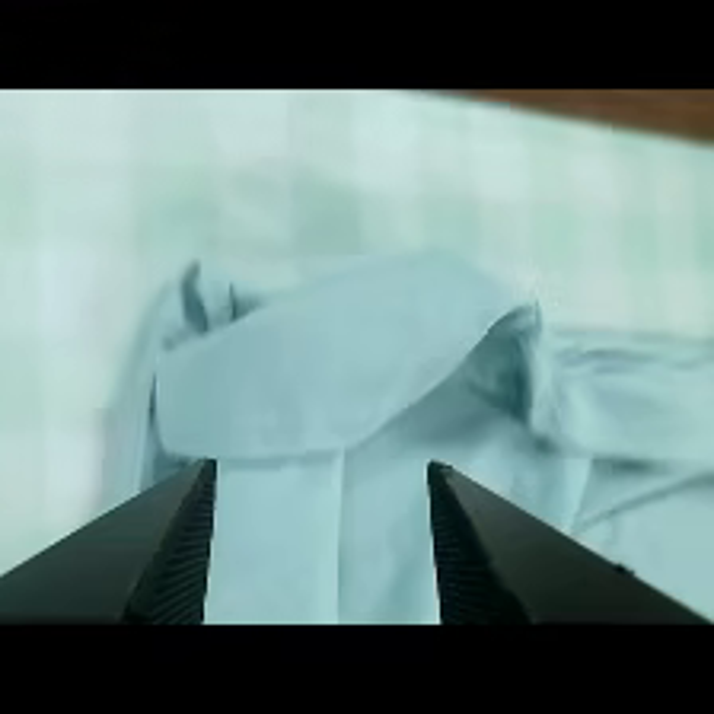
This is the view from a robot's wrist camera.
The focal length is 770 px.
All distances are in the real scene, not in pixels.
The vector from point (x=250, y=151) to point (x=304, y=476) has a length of 15 cm.
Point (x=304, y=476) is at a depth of 35 cm.
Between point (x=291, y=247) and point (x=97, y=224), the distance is 9 cm.
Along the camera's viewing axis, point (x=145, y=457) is 32 cm out.
